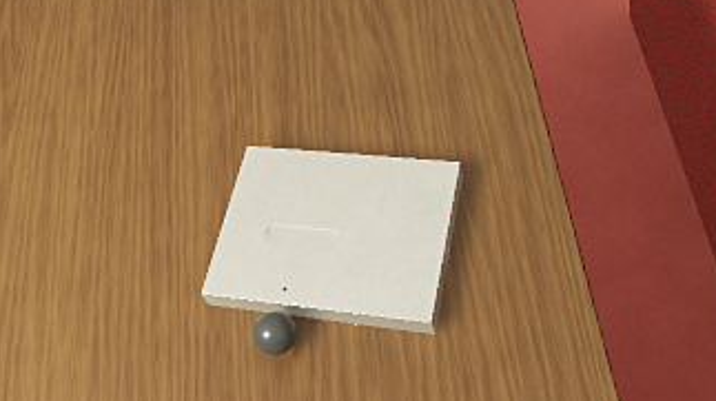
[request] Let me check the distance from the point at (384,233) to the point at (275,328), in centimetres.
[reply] 13.6
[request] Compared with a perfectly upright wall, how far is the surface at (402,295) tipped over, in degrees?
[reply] 90
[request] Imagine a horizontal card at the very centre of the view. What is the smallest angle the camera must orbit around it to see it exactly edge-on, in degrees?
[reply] 57
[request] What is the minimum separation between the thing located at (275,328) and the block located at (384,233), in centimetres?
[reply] 0.7
